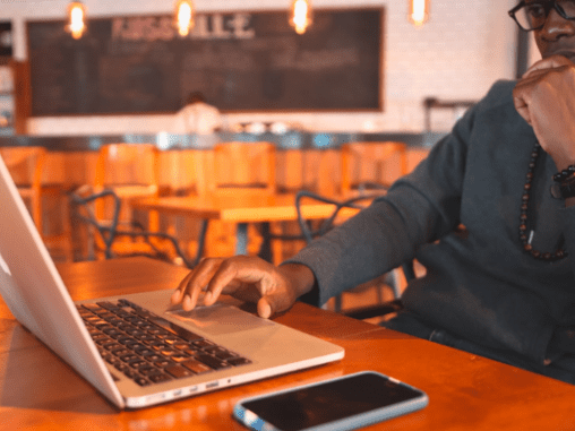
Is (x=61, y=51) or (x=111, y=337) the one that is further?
(x=61, y=51)

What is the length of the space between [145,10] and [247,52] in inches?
56.8

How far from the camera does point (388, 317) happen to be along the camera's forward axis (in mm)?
1118

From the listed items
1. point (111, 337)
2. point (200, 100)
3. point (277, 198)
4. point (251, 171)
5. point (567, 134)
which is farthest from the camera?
point (200, 100)

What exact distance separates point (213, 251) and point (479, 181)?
10.4 feet

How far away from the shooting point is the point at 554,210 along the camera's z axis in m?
0.91

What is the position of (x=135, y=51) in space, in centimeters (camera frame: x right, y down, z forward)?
(-196, -211, 732)

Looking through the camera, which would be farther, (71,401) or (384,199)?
(384,199)

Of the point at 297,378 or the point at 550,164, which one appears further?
the point at 550,164

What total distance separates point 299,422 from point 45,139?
4.94 m

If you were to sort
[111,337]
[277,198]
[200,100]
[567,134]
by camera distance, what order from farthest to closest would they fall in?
[200,100] > [277,198] > [567,134] > [111,337]

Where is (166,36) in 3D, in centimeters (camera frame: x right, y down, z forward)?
(-153, -227, 726)

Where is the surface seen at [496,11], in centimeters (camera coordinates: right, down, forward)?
(252, -246, 713)

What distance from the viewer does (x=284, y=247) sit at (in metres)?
4.45

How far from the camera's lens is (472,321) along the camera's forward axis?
907mm

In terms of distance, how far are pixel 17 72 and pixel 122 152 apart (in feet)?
14.1

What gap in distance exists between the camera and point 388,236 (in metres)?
1.00

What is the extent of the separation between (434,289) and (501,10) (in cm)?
707

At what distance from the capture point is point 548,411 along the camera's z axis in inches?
17.3

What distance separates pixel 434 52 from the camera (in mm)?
7248

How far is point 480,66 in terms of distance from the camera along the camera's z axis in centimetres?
727

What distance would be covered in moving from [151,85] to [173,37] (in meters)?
0.67

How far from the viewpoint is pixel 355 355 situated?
0.55m
